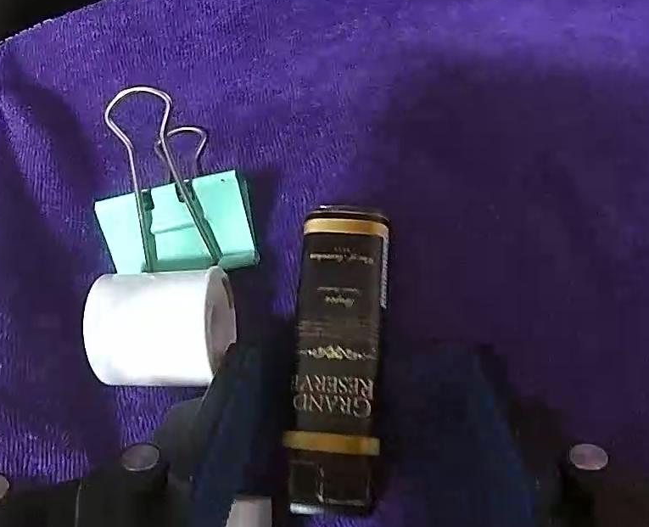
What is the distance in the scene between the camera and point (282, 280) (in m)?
0.14

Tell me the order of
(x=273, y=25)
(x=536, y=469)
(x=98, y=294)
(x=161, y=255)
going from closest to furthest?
1. (x=536, y=469)
2. (x=98, y=294)
3. (x=161, y=255)
4. (x=273, y=25)

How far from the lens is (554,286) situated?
137 mm

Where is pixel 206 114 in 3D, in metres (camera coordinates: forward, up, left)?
(0.166, 0.049, 0.040)

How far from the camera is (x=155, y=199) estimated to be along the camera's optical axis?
133 millimetres

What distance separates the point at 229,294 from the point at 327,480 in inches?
2.10

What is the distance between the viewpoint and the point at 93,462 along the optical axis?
119 millimetres

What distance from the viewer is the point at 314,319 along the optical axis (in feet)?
0.42

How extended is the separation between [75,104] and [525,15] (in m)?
0.17

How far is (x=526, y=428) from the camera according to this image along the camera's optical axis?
0.09 metres

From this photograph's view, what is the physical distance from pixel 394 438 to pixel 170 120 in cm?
12.1

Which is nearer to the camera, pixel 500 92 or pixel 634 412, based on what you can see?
pixel 634 412

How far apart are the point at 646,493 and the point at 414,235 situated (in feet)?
0.32

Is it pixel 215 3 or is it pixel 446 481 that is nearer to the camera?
pixel 446 481

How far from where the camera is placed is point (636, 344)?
0.420 feet

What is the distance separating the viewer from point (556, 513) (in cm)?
6.6

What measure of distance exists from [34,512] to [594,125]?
187mm

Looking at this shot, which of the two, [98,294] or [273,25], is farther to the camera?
[273,25]

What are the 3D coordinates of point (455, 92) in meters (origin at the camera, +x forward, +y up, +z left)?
(0.163, 0.057, -0.044)

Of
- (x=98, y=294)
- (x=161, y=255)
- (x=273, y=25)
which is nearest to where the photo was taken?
(x=98, y=294)

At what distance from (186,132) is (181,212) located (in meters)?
0.04

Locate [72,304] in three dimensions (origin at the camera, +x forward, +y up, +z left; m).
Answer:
(0.137, -0.013, 0.072)

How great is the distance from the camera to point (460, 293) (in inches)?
5.45
